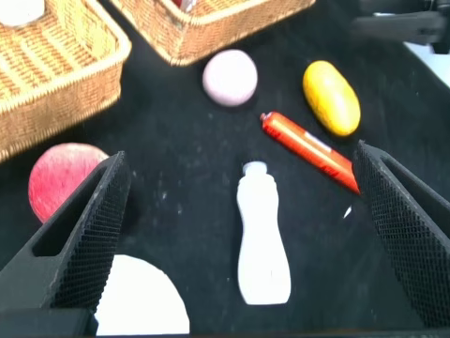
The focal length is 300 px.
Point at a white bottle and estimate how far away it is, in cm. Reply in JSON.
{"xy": [264, 277], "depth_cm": 26.3}
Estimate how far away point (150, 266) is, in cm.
23.0
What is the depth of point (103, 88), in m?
0.29
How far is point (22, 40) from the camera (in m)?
0.30
